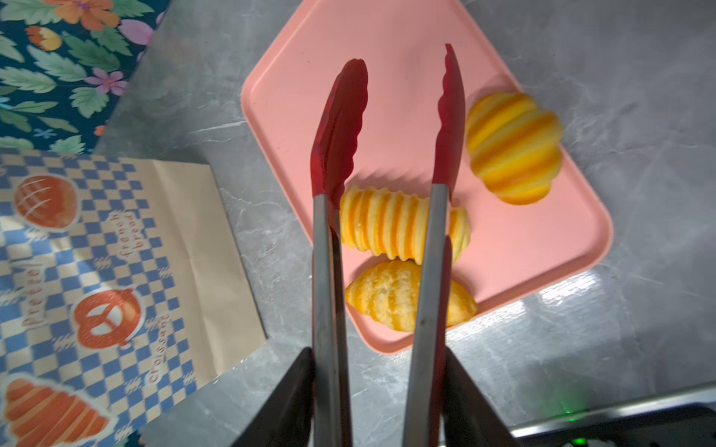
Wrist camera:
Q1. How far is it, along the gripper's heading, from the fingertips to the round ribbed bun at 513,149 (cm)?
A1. About 12.3 cm.

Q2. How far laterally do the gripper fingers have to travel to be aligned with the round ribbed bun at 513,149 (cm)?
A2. 10.3 cm to the right, more or less.

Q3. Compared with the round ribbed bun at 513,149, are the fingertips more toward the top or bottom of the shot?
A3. The fingertips are nearer the bottom of the shot than the round ribbed bun at 513,149.

